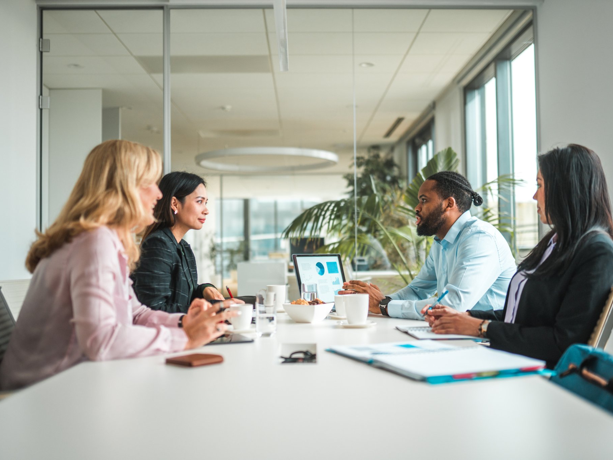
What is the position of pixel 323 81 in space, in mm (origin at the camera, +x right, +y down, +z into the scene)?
(150, -1297, 4478)

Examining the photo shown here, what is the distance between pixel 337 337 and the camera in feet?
5.17

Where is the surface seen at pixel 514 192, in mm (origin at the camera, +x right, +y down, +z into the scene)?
(1791, -324, 4361)

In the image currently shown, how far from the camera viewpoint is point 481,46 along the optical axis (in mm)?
4501

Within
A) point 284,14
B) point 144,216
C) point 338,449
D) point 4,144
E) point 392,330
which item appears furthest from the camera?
point 4,144

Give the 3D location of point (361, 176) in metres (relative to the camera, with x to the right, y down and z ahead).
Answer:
(0.49, -0.48, 4.53)

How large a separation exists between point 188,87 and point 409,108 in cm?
221

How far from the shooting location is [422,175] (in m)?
4.28

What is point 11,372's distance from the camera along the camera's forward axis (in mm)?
1306

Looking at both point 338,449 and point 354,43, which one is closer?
point 338,449

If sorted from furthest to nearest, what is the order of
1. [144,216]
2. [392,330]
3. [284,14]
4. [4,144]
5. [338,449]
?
1. [4,144]
2. [284,14]
3. [392,330]
4. [144,216]
5. [338,449]

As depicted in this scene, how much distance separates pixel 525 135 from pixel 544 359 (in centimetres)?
319

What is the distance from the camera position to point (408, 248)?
5.70 meters

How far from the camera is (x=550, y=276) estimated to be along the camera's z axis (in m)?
1.57

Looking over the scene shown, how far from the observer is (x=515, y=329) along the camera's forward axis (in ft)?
4.97

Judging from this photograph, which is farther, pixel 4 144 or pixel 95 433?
pixel 4 144

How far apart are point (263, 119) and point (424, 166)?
1.49 m

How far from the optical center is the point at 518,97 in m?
4.36

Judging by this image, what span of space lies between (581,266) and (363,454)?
3.60 ft

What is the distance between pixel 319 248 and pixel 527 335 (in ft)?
9.12

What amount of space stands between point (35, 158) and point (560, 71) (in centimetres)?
386

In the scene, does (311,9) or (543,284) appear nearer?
(543,284)

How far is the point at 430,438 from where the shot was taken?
74 cm
